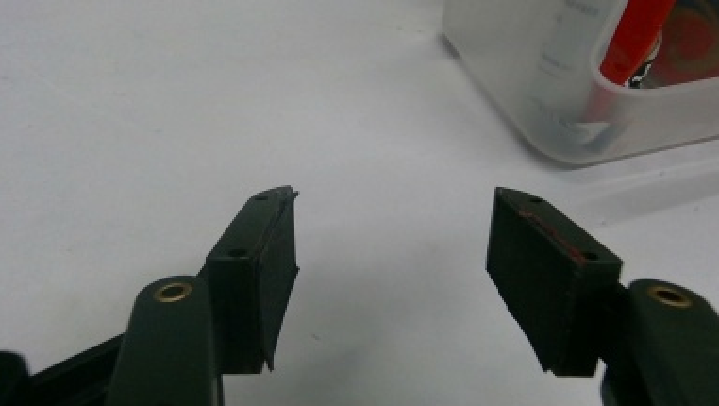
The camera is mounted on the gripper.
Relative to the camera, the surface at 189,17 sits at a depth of 23.1 centimeters.
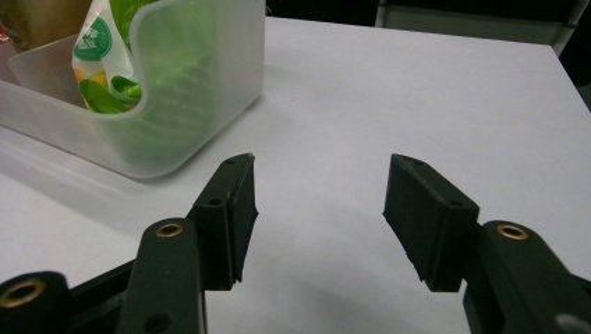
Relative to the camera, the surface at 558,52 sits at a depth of 122.4 centimeters.
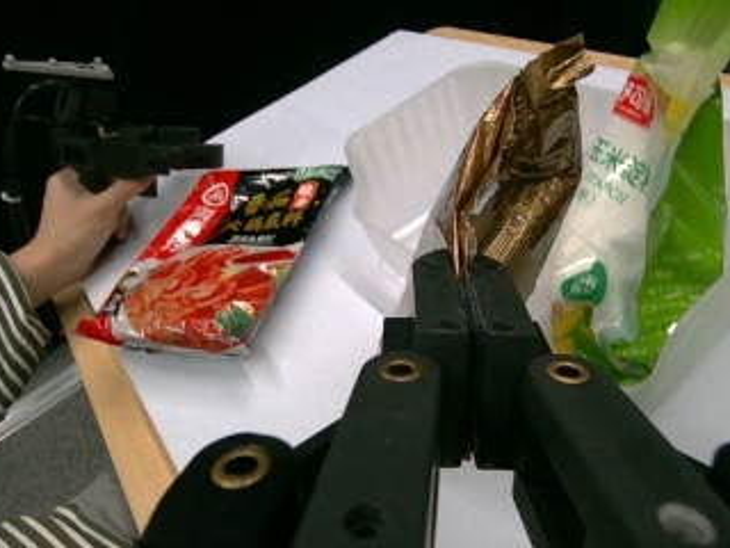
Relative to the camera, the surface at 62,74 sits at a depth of 41.3 centimeters.
